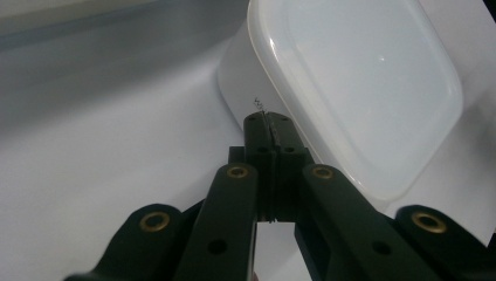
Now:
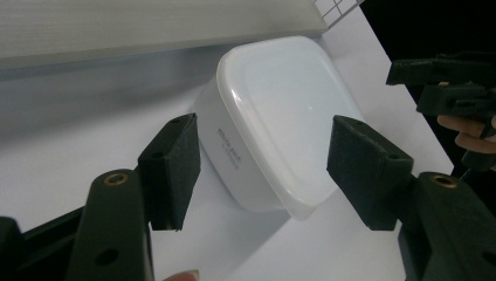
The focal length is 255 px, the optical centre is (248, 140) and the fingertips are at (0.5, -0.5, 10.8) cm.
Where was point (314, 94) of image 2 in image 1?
[385, 38]
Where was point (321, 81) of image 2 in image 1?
[395, 18]
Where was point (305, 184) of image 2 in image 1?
[378, 169]
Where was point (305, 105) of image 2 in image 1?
[375, 55]
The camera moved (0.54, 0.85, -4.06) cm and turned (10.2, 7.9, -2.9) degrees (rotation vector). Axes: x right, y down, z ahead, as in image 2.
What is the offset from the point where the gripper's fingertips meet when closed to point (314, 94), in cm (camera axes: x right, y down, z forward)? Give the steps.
Same point in image 1: (385, 38)
Lens distortion: small
Without the rotation = (385, 38) rotated by (-10.2, -7.9, 2.9) degrees = (341, 97)
Disparity in x = 341 - 314 = 27 px
Pixels from centre = 341 - 248 = 93 px
Depth = (focal length * move right - pixels from centre * move ahead) / disparity = (255 * 0.54 - 93 * (-4.06)) / 27 = (137.7 - (-377.58)) / 27 = 515.28 / 27 = 19.1 cm
Right of the camera = (x - centre x) * depth / focal length = (314 - 248) * 19.1 / 255 = 4.9 cm
Down from the camera = (y - centre y) * depth / focal length = (94 - 140) * 19.1 / 255 = -3.4 cm
From the fingertips = (right, down, depth) - fingertips = (4.9, -3.4, 19.1) - (0.5, -0.5, 10.8) = (4.4, -2.9, 8.3) cm
Would the fingertips close on that exact spot? no
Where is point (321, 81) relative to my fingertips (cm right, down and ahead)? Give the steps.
Same point in image 1: (395, 18)
Lens distortion: small
Without the rotation = (395, 18) rotated by (-10.2, -7.9, 2.9) degrees = (348, 81)
Disparity in x = 348 - 321 = 27 px
Pixels from centre = 348 - 248 = 100 px
Depth = (focal length * move right - pixels from centre * move ahead) / disparity = (255 * 0.54 - 100 * (-4.06)) / 27 = (137.7 - (-406)) / 27 = 543.7 / 27 = 20.1 cm
Right of the camera = (x - centre x) * depth / focal length = (321 - 248) * 20.1 / 255 = 5.8 cm
Down from the camera = (y - centre y) * depth / focal length = (81 - 140) * 20.1 / 255 = -4.7 cm
From the fingertips = (right, down, depth) - fingertips = (5.8, -4.7, 20.1) - (0.5, -0.5, 10.8) = (5.3, -4.2, 9.3) cm
Would the fingertips close on that exact spot? no
